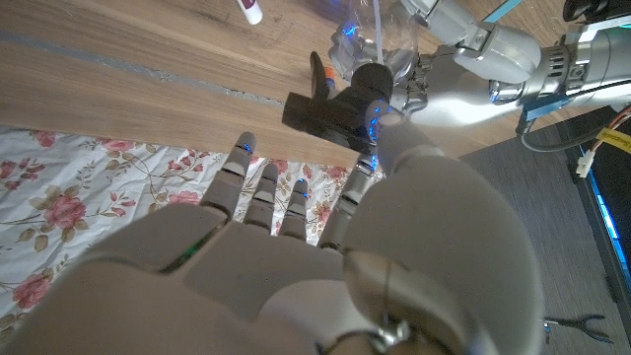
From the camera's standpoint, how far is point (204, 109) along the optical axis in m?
0.41

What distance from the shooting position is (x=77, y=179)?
0.44 m

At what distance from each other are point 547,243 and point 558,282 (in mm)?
234

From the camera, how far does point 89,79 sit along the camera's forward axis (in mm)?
313

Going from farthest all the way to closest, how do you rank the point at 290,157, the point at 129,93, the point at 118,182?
the point at 290,157, the point at 118,182, the point at 129,93

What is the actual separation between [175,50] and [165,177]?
1.063 ft

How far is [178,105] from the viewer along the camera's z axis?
0.39 m

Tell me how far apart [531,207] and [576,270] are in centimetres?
40.8

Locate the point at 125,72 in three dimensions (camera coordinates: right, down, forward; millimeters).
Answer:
(-270, -146, 308)

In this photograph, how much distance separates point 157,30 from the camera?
10.05 inches

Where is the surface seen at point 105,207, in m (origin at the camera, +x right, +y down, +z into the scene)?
(-0.438, 0.042, 0.451)

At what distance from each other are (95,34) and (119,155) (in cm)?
30.8

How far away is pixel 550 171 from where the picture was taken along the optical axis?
149.6 centimetres

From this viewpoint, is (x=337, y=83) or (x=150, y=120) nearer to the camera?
(x=337, y=83)

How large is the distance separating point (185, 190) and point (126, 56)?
306 millimetres

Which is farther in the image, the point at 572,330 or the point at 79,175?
the point at 572,330

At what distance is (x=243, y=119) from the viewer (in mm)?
451

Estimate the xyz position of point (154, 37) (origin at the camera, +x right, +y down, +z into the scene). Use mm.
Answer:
(-198, -164, 264)

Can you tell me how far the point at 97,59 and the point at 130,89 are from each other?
5.6 cm

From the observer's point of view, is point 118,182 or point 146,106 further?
point 118,182

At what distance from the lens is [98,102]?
0.36m

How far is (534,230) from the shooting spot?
1.53 meters

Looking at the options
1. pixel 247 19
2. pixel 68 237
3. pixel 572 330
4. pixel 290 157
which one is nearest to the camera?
pixel 247 19
